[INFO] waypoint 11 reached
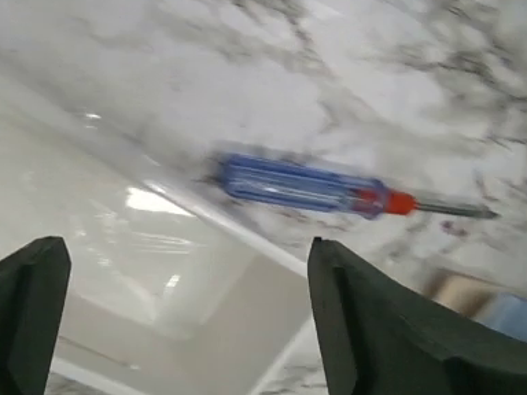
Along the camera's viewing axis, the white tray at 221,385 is 279 mm out.
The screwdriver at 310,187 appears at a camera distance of 288 mm.
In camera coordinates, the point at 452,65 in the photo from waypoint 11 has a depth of 318 mm.
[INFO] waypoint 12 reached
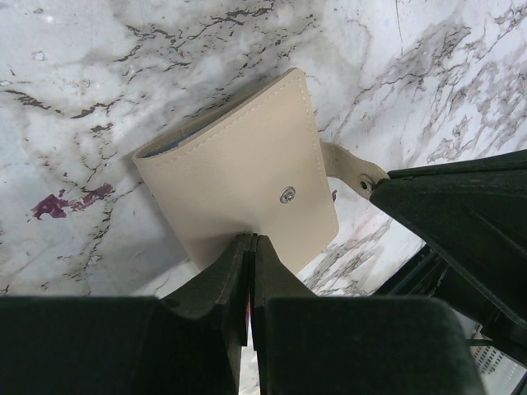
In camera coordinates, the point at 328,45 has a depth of 157 mm.
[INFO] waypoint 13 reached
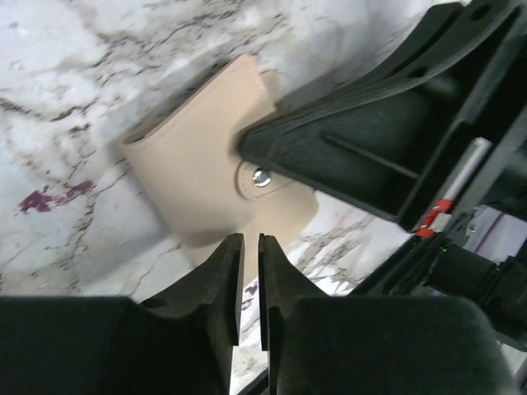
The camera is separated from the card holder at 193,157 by 137 mm.
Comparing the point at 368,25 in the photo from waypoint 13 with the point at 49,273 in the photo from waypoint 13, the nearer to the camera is the point at 49,273 in the photo from waypoint 13.
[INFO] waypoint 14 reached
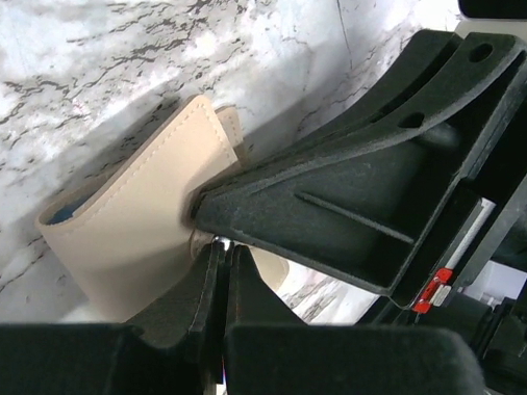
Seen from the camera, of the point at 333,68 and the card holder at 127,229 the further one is the point at 333,68.
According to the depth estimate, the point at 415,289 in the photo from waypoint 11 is 376 mm from the camera.
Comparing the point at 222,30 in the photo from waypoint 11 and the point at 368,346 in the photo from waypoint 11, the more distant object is the point at 222,30 in the photo from waypoint 11.
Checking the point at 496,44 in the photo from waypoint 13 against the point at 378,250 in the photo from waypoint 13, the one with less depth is the point at 496,44 in the photo from waypoint 13.
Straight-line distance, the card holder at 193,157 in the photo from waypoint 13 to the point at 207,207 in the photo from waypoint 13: 26 mm.
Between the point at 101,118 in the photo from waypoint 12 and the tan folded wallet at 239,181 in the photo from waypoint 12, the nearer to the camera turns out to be the point at 101,118 in the photo from waypoint 12.
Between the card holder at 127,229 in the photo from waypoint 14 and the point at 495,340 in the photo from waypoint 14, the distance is 357 mm.
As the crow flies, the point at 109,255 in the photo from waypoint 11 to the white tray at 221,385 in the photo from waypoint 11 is 89 mm.
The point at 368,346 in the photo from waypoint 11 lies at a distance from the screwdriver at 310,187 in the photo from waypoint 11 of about 187 mm.
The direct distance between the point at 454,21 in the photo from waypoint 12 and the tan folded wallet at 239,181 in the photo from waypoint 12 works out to 204 mm.
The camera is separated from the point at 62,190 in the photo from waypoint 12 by 107 mm.
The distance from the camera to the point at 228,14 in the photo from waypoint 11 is 255 mm.
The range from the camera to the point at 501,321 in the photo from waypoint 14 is 367 mm.
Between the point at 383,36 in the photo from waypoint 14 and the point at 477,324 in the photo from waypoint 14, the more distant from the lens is the point at 477,324 in the photo from waypoint 14.
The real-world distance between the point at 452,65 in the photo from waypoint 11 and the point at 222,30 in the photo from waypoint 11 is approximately 141 mm.
